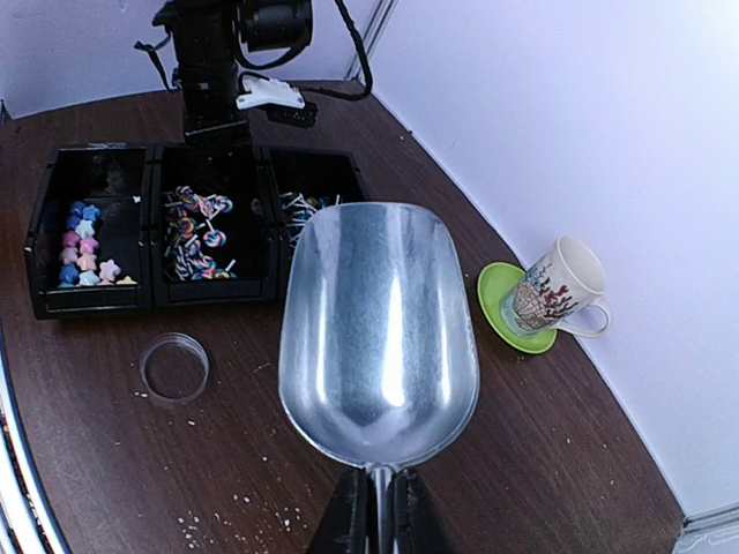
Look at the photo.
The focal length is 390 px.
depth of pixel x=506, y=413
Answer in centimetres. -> 44.8 centimetres
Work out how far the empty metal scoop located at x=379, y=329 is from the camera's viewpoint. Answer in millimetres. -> 128 millimetres
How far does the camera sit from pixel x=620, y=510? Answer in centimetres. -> 42.2 centimetres
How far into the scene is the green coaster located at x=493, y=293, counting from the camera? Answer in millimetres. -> 555 millimetres
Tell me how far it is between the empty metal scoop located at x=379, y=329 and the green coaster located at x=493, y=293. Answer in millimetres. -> 460 millimetres
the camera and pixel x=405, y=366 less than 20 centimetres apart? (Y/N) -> Y
